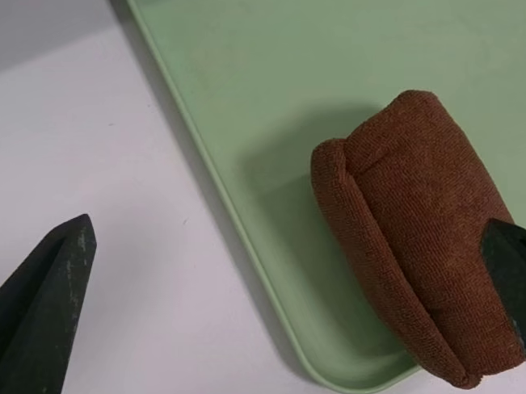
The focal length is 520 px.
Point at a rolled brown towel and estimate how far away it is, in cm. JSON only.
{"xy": [418, 233], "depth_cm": 21.6}
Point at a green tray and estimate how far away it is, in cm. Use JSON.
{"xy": [378, 39], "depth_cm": 28.6}
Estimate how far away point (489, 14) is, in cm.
29.6
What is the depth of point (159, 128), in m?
0.267
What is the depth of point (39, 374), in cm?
8.7
